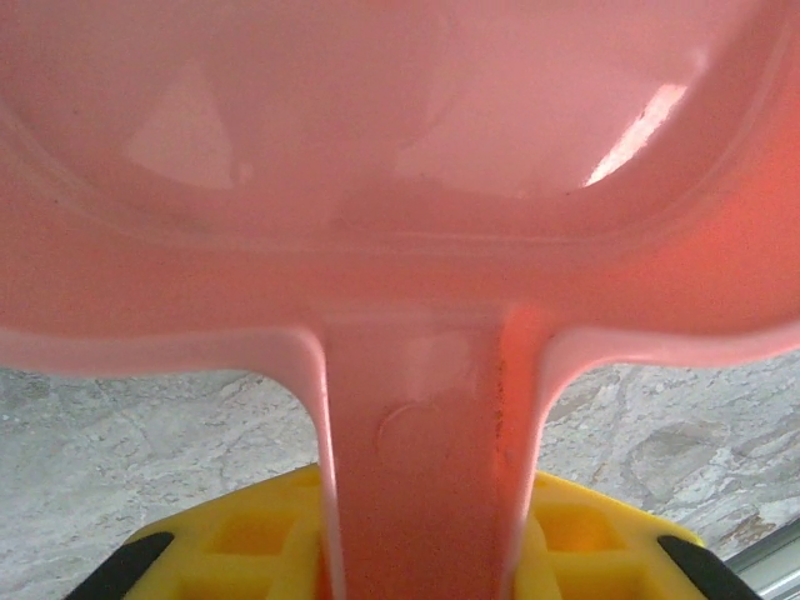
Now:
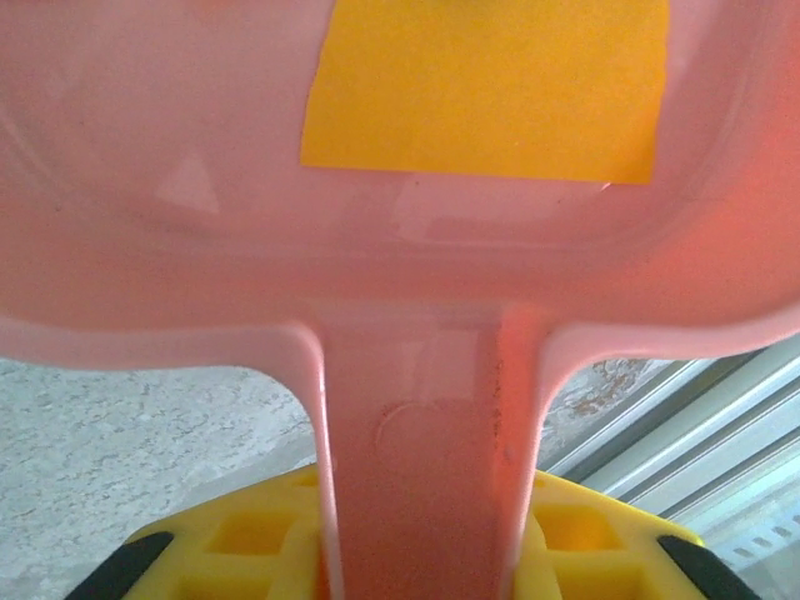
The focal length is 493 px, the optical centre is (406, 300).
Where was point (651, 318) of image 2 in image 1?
moved
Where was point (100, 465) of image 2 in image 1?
out of view
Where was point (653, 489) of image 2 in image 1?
out of view
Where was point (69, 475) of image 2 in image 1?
out of view
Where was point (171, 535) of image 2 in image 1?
on the gripper
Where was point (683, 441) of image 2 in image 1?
out of view
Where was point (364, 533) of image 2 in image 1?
moved
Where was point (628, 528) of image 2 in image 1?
on the gripper
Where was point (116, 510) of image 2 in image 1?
out of view
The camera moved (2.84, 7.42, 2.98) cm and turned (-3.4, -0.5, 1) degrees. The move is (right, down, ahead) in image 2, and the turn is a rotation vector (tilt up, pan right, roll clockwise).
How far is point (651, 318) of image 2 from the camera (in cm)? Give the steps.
Same point in image 1: it moved, so can't triangulate
Depth by eye ~ 6.1 cm
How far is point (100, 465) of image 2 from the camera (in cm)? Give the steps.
Same point in image 1: out of view, so can't triangulate
Depth by eye ~ 16.4 cm
